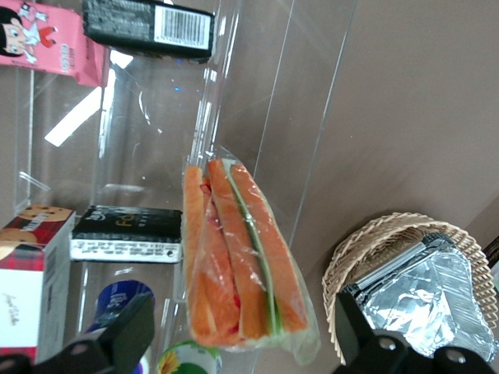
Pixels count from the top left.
Going by the picture from the wrist, should the gripper shift up or shift down to point at the sandwich at (240, 261)? Use a full sentence. The gripper, to aim squarely at the sandwich at (240, 261), must move in the image up.
How far is the sandwich at (240, 261) laterally from where the fingertips are (cm)? Use a full sentence. To line the gripper up with the sandwich at (240, 261), it needs to move 0.3 centimeters left.
If I'm looking through this camera, how far away is the foil tray at (424, 289) (cm)? Use a full sentence. Looking through the camera, the foil tray at (424, 289) is about 42.1 centimeters away.
how far left-right is the foil tray at (424, 289) relative to the hand
Report lengths in cm. Use a full sentence. The left/right displacement of the foil tray at (424, 289) relative to the tool tip is 21.9 centimeters right.
the depth at the sandwich at (240, 261) (cm)? Use a full sentence. The sandwich at (240, 261) has a depth from the camera of 15.3 centimeters.
